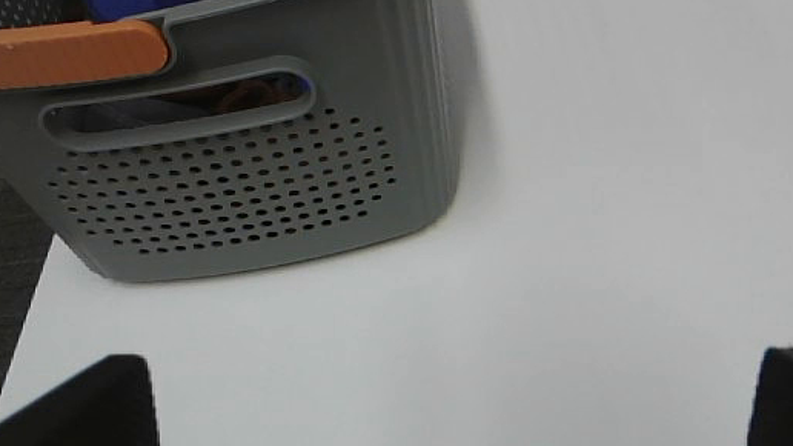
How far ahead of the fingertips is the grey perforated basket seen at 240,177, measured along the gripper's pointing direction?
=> 10.4 in
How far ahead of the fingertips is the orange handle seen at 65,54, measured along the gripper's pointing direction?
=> 8.1 in
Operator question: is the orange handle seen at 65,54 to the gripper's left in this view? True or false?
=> True
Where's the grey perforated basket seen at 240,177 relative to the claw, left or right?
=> Left
